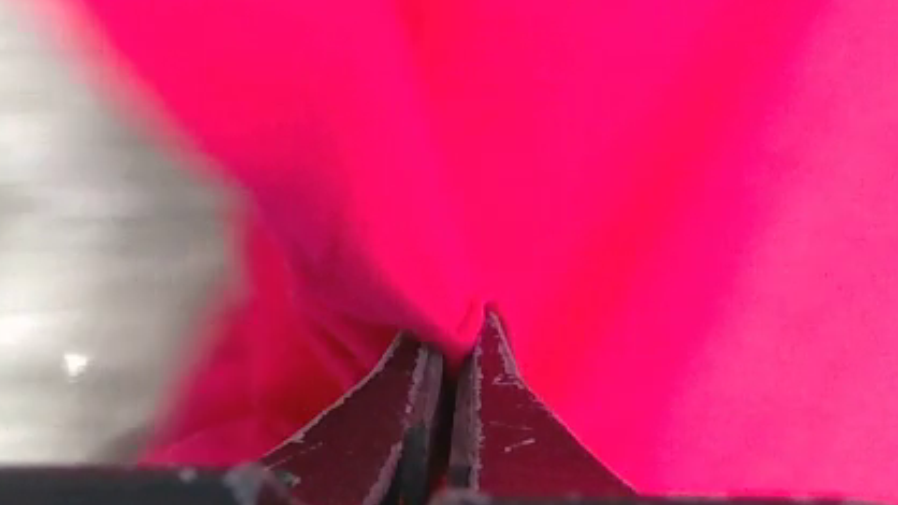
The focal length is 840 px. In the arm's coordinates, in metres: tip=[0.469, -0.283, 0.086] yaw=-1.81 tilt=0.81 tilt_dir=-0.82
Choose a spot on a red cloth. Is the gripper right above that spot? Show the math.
Red cloth: pixel (735, 44)
Where the gripper would land: (368, 265)
Error right in the picture ~ 0.105 m
Error up in the picture ~ 0.048 m
Picture right, in the arm's axes = (cos(yaw), sin(yaw)) = (cos(-1.81), sin(-1.81)) = (-0.237, -0.972)
Picture up, in the arm's axes = (-sin(yaw), cos(yaw)) = (0.972, -0.237)
Move = error right * picture right + error up * picture up = 0.105 * (-0.237, -0.972) + 0.048 * (0.972, -0.237) = (0.022, -0.113) m
Target = tip + move = (0.469, -0.283) + (0.022, -0.113) = (0.491, -0.396) m
Length of the move = sqrt(0.022**2 + (-0.113)**2) = 0.115 m
Lined up (within 0.02 m)? 0.115 >= 0.02, so no
